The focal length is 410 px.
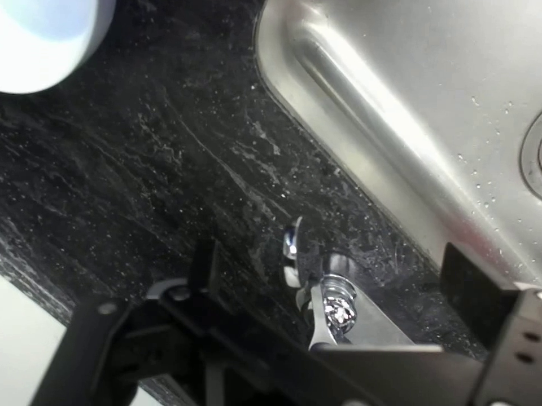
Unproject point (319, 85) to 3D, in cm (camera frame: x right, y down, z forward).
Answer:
(3.8, -9.2, 32.7)

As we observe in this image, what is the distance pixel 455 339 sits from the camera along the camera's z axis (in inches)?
11.34

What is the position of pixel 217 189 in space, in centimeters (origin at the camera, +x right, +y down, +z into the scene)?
(-3.5, -0.9, 26.9)

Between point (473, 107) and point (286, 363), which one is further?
point (473, 107)

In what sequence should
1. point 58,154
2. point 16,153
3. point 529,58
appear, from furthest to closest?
point 529,58 → point 58,154 → point 16,153

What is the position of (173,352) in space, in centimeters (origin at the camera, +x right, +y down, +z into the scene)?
(-2.7, 4.1, 11.3)

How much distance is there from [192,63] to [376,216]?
14.1 centimetres

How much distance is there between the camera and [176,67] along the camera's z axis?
0.777ft

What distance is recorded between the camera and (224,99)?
0.787 feet

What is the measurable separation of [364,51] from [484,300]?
252 mm

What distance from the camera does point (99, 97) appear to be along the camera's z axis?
253mm

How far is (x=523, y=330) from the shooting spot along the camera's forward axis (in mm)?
98

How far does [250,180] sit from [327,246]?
6.6 centimetres

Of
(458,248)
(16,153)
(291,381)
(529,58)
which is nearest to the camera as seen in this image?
(291,381)

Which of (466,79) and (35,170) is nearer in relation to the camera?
(35,170)

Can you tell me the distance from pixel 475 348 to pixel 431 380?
0.767 ft

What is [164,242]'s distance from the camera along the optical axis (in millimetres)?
279

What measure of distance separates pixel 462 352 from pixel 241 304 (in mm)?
157

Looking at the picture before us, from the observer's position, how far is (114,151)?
0.271 m

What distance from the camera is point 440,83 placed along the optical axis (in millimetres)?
345

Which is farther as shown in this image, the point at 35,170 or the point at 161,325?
the point at 35,170

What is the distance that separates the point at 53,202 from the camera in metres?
0.232

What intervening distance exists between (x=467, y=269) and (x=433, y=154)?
23.8 cm
